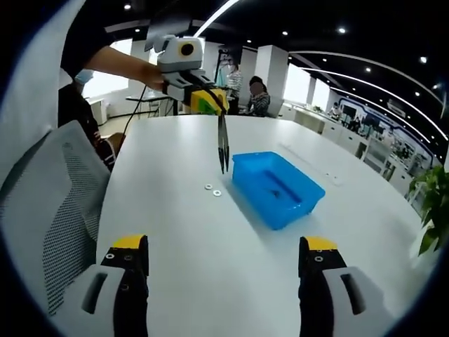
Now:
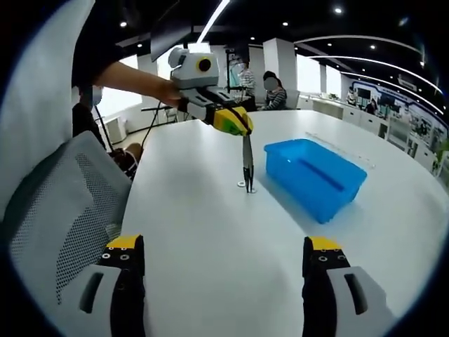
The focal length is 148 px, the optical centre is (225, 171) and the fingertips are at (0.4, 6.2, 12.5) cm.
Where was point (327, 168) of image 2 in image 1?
[289, 182]
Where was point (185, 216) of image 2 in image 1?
[157, 212]
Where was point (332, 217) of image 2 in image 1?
[286, 225]
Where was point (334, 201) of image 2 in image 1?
[290, 212]
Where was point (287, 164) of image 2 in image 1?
[251, 175]
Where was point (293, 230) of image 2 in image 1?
[250, 236]
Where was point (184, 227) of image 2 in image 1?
[156, 222]
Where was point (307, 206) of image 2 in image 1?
[264, 214]
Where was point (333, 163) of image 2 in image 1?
[295, 177]
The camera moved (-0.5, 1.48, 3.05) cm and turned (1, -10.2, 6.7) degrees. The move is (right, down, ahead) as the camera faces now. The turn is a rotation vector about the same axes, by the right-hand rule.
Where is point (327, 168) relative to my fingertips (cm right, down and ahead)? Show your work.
Match in image 1: (289, 182)
Lens distortion: too large to triangulate
Depth by eye ≈ 24.5 cm
Right of the camera ≈ 20.3 cm
Down from the camera ≈ -0.6 cm
From the fingertips = (right, down, depth) - fingertips = (20.3, -0.6, 24.5) - (0.4, 6.2, 12.5) = (19.9, -6.8, 12.0) cm
Would the fingertips close on that exact spot? no
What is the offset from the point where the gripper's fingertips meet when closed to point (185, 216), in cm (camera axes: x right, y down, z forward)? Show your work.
Match in image 1: (157, 212)
Lens distortion: small
Corrected for the turn = (157, 212) rotated by (-1, 10.2, -6.7) degrees = (191, 218)
Parallax in x = 191 - 185 = 6 px, too small to triangulate
Depth by eye ≈ 20.1 cm
Right of the camera ≈ -5.7 cm
Down from the camera ≈ 6.5 cm
From the fingertips = (right, down, depth) - fingertips = (-5.7, 6.5, 20.1) - (0.4, 6.2, 12.5) = (-6.1, 0.3, 7.6) cm
Would the fingertips close on that exact spot? no
